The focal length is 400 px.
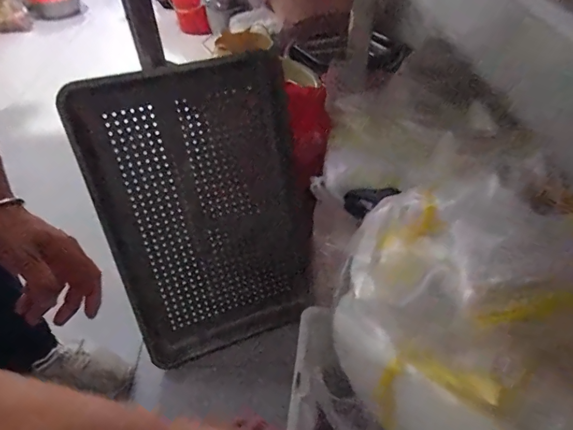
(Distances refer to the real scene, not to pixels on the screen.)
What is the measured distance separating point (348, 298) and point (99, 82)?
577mm

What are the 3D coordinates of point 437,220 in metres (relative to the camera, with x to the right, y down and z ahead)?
(0.141, 0.006, 0.371)

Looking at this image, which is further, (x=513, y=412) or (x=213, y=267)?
(x=213, y=267)

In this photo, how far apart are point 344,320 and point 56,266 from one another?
295mm

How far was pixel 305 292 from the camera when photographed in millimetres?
928

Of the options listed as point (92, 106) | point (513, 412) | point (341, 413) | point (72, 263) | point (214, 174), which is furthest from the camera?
point (214, 174)

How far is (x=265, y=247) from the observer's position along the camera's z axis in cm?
90.4

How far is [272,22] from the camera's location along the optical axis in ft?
5.721

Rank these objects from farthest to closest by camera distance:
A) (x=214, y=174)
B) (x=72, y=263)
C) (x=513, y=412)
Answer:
1. (x=214, y=174)
2. (x=72, y=263)
3. (x=513, y=412)

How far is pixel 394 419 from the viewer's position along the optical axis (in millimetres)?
305

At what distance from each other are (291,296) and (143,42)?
0.611 meters

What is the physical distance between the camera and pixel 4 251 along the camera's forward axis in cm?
38.5

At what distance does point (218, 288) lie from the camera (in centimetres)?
89.5

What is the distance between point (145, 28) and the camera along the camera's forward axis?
2.282 ft

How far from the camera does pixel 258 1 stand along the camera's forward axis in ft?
5.819

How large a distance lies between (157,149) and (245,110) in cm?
18.9

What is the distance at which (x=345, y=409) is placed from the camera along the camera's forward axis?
1.846 feet

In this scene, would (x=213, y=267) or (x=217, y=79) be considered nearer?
(x=217, y=79)

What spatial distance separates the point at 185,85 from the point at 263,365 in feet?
2.055

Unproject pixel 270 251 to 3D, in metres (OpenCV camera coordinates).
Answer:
(-0.036, 0.083, 0.908)

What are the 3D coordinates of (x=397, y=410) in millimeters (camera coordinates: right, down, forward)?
(85, 149, 301)

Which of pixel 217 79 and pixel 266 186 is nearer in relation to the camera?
pixel 217 79

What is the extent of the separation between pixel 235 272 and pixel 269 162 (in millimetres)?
261
